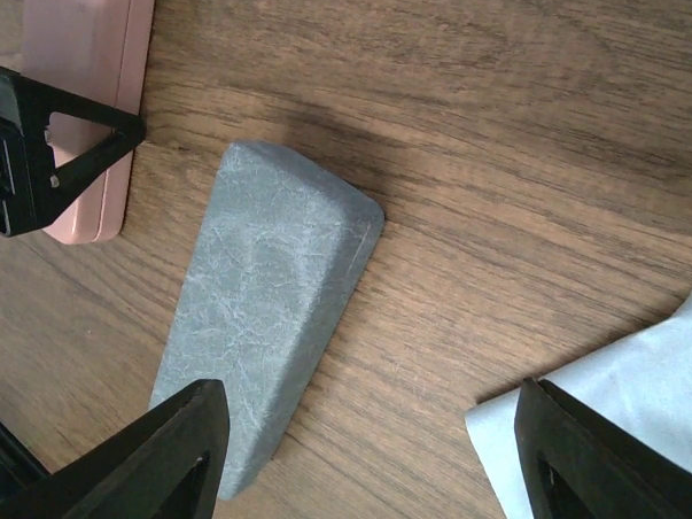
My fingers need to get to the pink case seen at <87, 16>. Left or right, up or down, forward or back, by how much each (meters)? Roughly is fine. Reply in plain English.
Approximately 0.14 metres to the left, 0.08 metres up and 0.17 metres forward.
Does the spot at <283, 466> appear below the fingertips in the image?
Yes.
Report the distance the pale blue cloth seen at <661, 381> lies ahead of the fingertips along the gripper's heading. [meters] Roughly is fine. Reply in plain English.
I'd say 0.04 metres.
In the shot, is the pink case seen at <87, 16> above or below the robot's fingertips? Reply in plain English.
In the shot, the pink case seen at <87, 16> is above the robot's fingertips.
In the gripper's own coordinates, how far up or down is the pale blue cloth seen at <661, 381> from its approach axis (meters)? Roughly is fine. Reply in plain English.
The up/down move of the end effector in its own frame that lines it up with the pale blue cloth seen at <661, 381> is 0.03 metres down.
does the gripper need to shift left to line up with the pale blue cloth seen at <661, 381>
No
